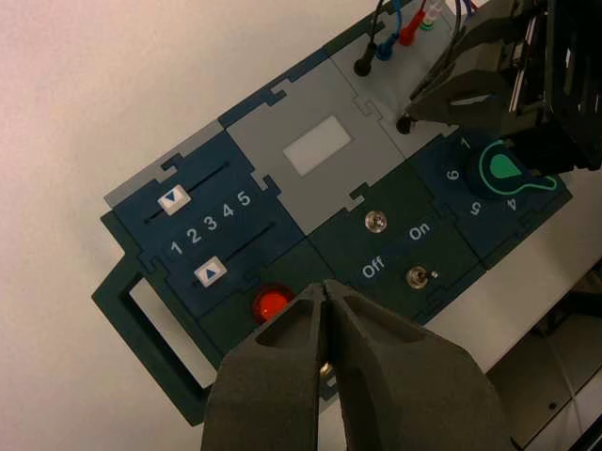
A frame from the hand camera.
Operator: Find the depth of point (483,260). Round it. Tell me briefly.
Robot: 33 centimeters from the camera.
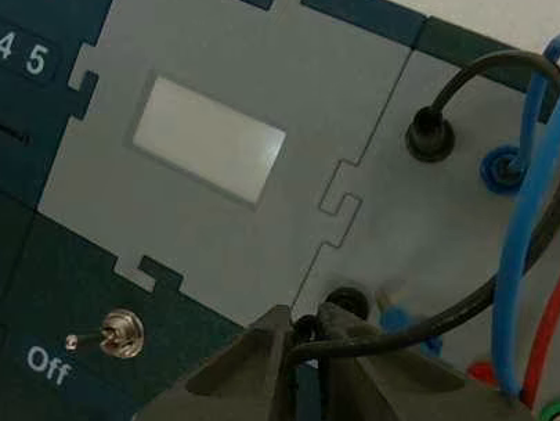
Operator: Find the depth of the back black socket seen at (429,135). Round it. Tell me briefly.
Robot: 17 centimeters from the camera.
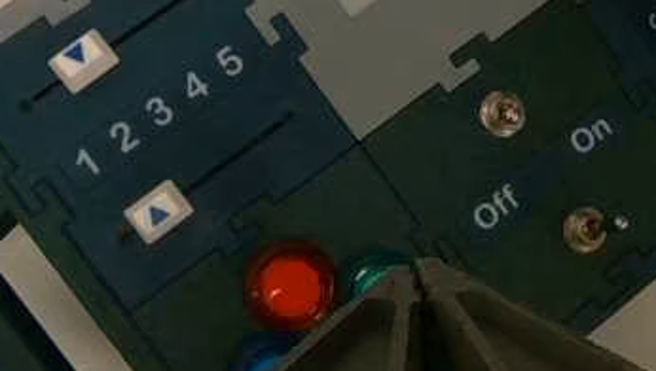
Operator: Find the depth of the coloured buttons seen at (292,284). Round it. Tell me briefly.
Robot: 29 centimeters from the camera.
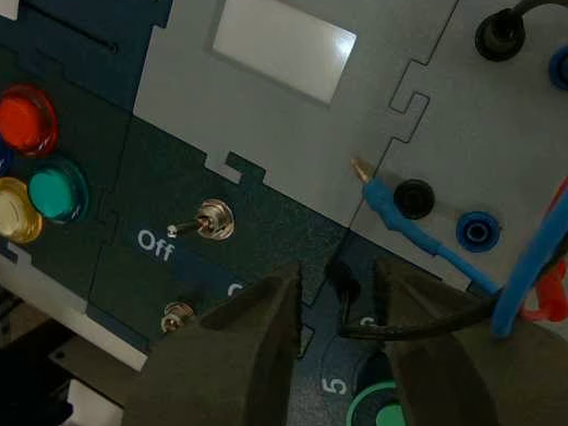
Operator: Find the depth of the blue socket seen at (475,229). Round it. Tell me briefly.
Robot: 15 centimeters from the camera.
